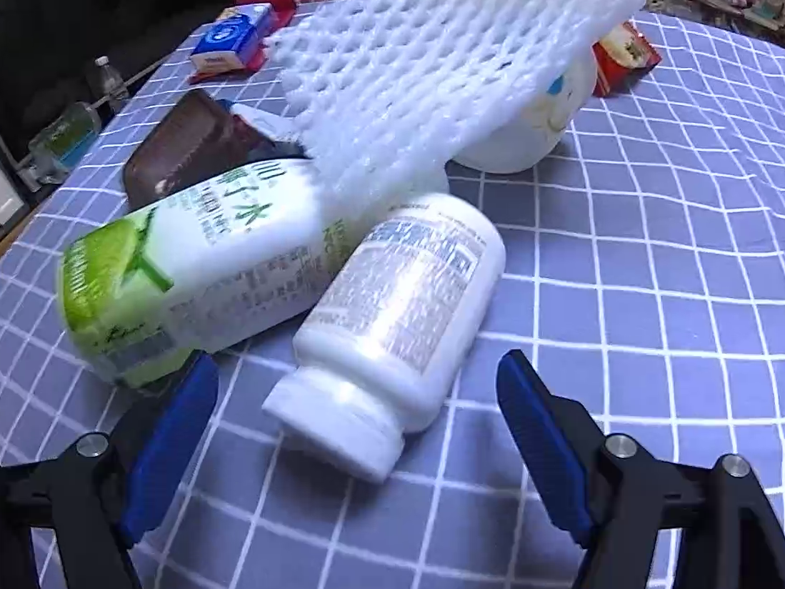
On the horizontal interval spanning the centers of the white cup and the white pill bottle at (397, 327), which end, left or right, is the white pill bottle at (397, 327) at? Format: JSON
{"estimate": "left"}
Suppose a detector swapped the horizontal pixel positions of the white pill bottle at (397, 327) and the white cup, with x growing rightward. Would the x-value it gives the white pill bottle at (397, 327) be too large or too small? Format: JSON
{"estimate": "too large"}
